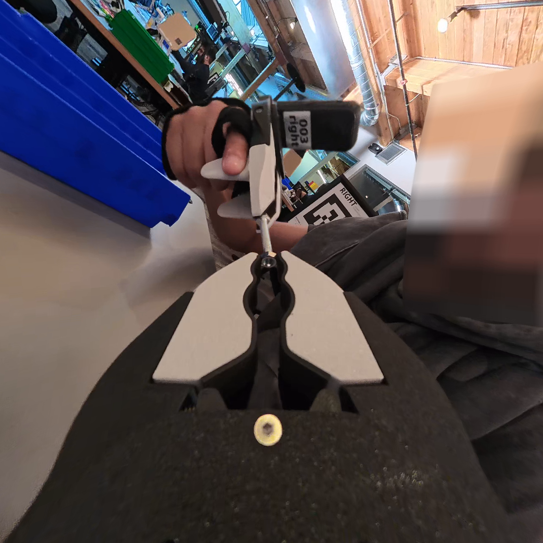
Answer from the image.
Input: If you stretched a string from the blue bin at 73,132 straight to the grey table at 58,293, how long would it be? Tell me briefly.
Output: Close to 7.8 inches.
Input: Which is further off, the spot at 307,375 or the silver bolt at 265,235? Answer in a sentence.
Output: That would be the silver bolt at 265,235.
Input: how far is it the spot at 400,366 to the silver bolt at 265,235
Tell me briefly.
Output: About 4.5 inches, straight-line.
Input: Depth to the grey table at 58,293, please. Answer in a sentence.
Output: I'd say 9.1 inches.
Input: Estimate how far from the lens the spot at 83,396 is. Answer in a sentence.
Output: The camera is 7.7 inches from the spot at 83,396.
Input: Straight-line distance, the spot at 364,227 to the small hex nut at 268,261? Tell me briefly.
Output: Just about 14.3 inches.
Input: Figure out whether the small hex nut at 268,261 or the blue bin at 73,132 is nearer the camera. Answer in a sentence.
Output: The small hex nut is closer to the camera.
Input: please estimate depth for the spot at 176,271
Tell me briefly.
Output: 16.0 inches or so.
